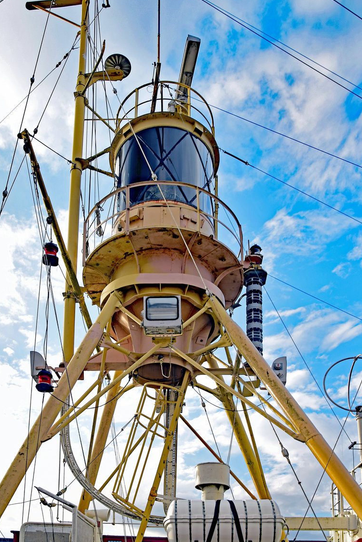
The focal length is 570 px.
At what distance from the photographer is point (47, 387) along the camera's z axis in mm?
8729

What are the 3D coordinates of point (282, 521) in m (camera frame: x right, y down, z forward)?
(1.33, 3.29, 7.44)

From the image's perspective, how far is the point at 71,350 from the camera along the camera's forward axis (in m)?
12.7

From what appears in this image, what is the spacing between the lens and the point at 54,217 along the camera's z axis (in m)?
11.3

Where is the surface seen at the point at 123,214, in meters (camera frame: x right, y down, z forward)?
(-1.23, -1.22, 12.15)

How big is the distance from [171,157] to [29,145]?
3737 mm

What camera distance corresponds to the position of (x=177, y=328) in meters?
10.2

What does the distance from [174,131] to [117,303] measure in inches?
175

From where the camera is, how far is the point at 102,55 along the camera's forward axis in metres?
16.0

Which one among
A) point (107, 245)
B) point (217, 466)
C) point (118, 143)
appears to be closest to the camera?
point (217, 466)

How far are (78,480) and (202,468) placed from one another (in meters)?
3.46

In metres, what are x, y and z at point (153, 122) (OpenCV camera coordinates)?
(-0.64, -3.44, 13.18)

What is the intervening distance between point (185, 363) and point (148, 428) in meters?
1.63

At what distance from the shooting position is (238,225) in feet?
40.4

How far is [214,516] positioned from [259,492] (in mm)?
5311

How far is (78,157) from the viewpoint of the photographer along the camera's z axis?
15494 millimetres

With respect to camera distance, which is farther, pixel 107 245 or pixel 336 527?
pixel 336 527

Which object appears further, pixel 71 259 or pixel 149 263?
pixel 71 259

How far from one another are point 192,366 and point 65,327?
3080 mm

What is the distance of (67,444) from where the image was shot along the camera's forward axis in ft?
36.2

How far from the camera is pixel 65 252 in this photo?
11974 millimetres

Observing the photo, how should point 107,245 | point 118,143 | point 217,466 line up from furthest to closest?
1. point 118,143
2. point 107,245
3. point 217,466

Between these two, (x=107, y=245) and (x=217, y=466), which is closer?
(x=217, y=466)
